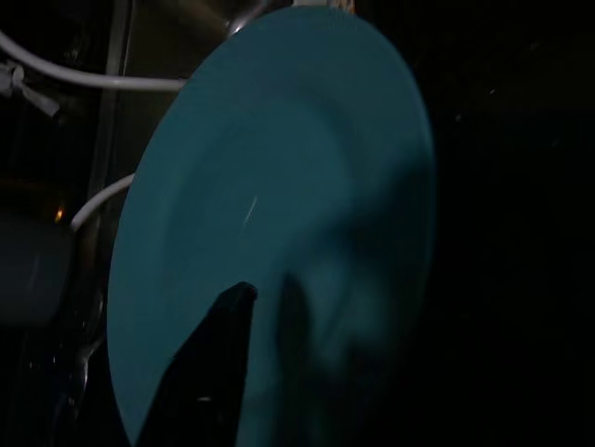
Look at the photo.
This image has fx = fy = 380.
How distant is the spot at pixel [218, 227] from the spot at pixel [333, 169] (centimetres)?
about 7.6 cm
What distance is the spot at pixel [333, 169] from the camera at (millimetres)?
about 138 mm
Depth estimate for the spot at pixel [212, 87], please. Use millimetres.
about 195 mm
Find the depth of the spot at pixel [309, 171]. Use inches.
about 5.9 in
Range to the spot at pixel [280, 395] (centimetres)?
about 12.1 cm
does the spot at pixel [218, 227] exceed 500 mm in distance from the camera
no
